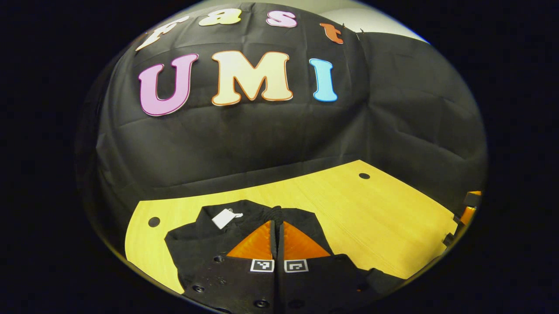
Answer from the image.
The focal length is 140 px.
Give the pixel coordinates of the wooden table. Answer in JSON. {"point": [371, 209]}
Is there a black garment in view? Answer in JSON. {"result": true}
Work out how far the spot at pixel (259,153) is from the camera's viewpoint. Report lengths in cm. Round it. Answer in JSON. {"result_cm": 61}
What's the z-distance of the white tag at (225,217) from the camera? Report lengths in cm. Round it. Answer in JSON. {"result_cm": 32}
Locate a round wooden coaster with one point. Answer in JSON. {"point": null}
